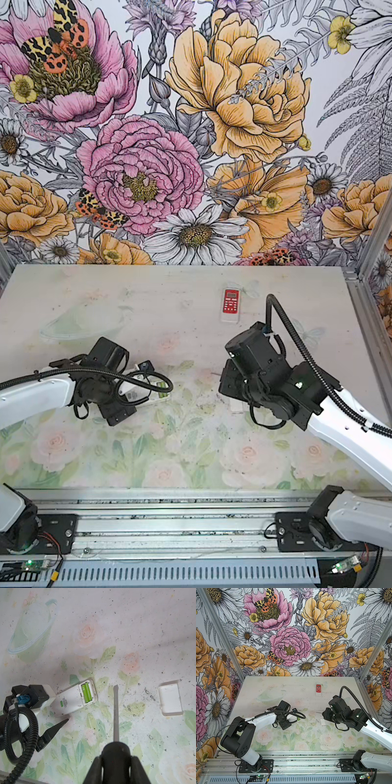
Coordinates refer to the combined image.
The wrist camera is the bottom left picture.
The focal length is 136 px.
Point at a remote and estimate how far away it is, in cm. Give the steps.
Location: (73, 700)
Opposite edges: (69, 687), (78, 709)
Apparent span = sqrt((78 - 69)^2 + (709 - 687)^2) = 24 px
Actual span: about 5.9 cm
Depth = focal length * actual span / apparent span = 136 * 5.9 / 24 = 33.4 cm
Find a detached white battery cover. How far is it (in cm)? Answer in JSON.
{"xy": [170, 697], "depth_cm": 26.1}
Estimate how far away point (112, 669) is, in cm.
32.0
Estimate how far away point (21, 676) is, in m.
0.47
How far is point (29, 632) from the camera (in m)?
0.47
